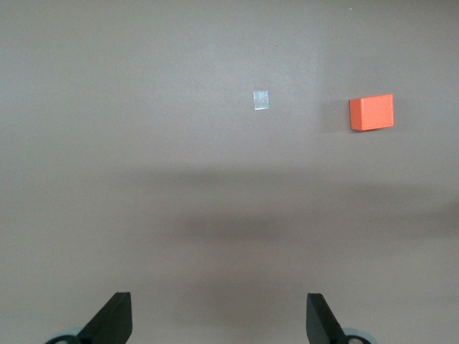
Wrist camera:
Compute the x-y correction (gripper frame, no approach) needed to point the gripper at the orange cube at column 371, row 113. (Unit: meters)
It's 0.213m right and 0.150m up in the gripper's frame.
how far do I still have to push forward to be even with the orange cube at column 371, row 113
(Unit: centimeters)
I'd say 30.3cm.
